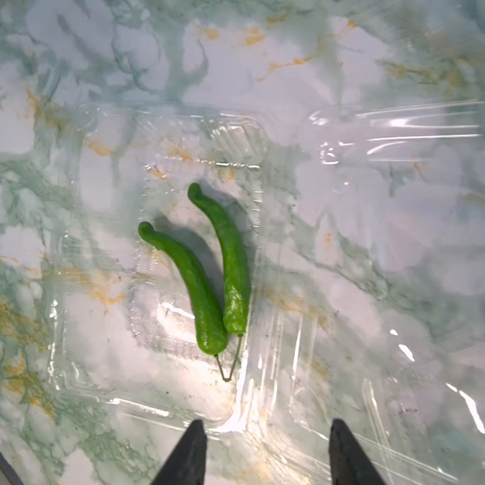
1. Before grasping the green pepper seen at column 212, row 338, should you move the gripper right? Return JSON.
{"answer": false}
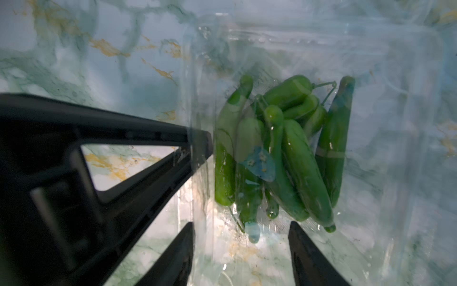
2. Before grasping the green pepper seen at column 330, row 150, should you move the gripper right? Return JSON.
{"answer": true}
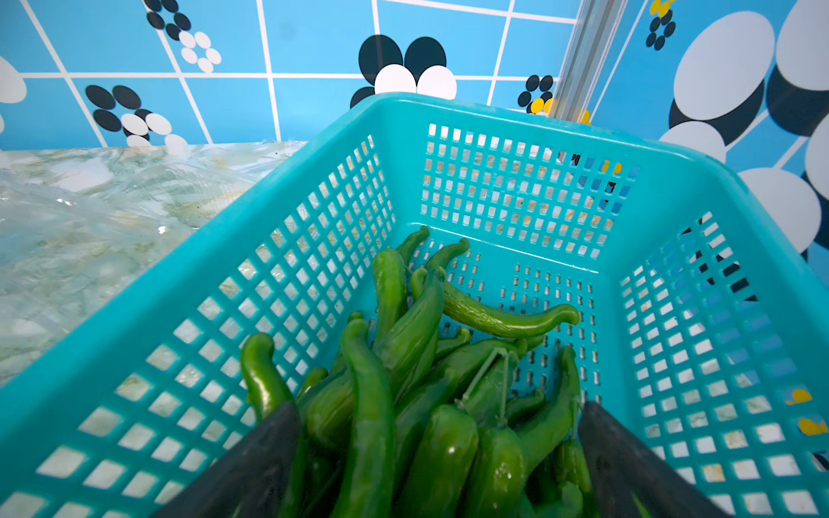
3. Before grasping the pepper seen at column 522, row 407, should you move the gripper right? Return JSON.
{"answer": true}
